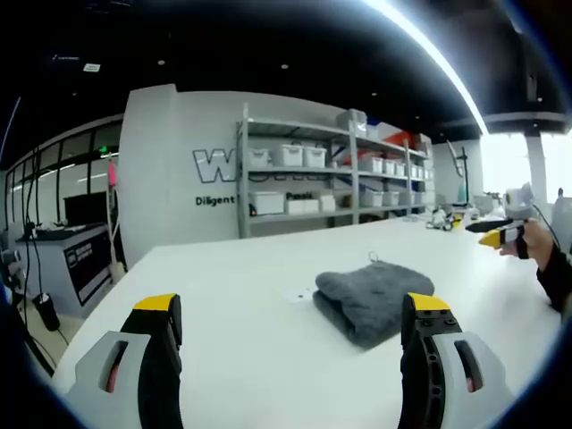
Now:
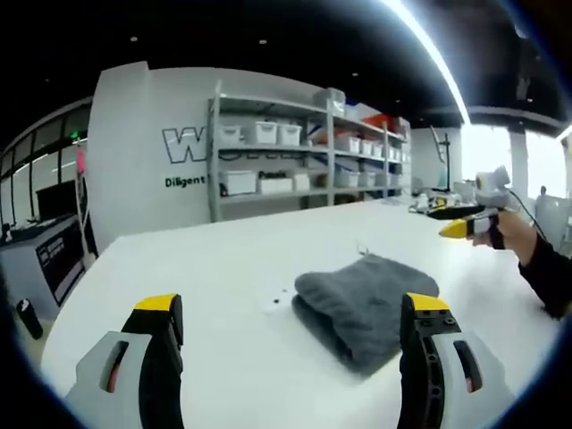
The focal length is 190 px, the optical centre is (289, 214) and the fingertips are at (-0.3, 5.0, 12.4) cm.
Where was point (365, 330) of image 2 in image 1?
[364, 308]
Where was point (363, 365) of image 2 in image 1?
[364, 337]
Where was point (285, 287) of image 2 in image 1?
[308, 286]
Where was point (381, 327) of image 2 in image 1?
[378, 308]
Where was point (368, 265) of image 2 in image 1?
[376, 269]
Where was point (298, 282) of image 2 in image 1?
[318, 279]
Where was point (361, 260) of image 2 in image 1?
[370, 265]
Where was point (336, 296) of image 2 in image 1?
[345, 286]
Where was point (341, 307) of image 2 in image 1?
[348, 294]
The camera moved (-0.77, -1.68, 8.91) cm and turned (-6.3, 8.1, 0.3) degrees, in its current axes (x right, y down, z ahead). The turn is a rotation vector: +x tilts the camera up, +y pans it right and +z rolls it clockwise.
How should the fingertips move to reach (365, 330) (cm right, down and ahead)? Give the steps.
In image 1: (364, 308)
Lens distortion: too large to triangulate
Depth by eye ≈ 16.0 cm
Right of the camera ≈ 8.0 cm
Down from the camera ≈ 12.2 cm
From the fingertips = (right, down, depth) - fingertips = (8.0, 12.2, 16.0) - (-0.3, 5.0, 12.4) = (8.3, 7.2, 3.6) cm
Would the fingertips close on that exact spot? no
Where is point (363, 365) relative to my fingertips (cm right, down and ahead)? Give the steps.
In image 1: (364, 337)
Lens distortion: too large to triangulate
Depth by eye ≈ 13.8 cm
Right of the camera ≈ 7.7 cm
Down from the camera ≈ 15.6 cm
From the fingertips = (right, down, depth) - fingertips = (7.7, 15.6, 13.8) - (-0.3, 5.0, 12.4) = (8.0, 10.6, 1.4) cm
Would the fingertips close on that exact spot? no
